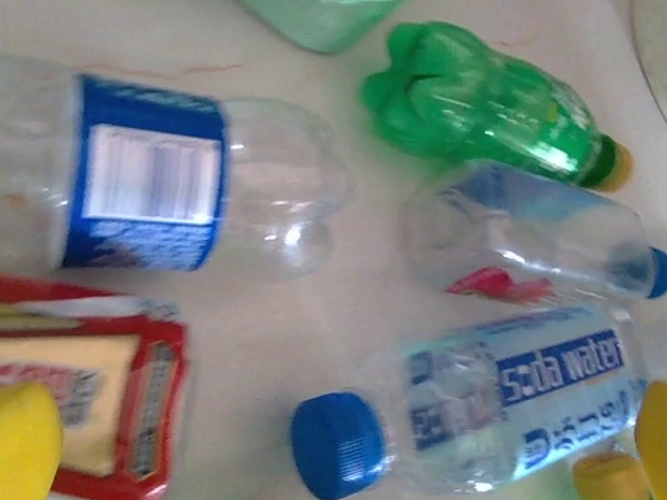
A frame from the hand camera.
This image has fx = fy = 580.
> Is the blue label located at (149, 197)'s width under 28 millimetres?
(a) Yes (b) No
(b) No
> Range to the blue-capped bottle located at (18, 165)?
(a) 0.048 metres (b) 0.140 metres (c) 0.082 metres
(b) 0.140 metres
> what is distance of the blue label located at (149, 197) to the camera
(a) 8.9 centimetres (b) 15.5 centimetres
(b) 15.5 centimetres
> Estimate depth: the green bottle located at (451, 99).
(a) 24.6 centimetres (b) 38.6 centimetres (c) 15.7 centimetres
(a) 24.6 centimetres
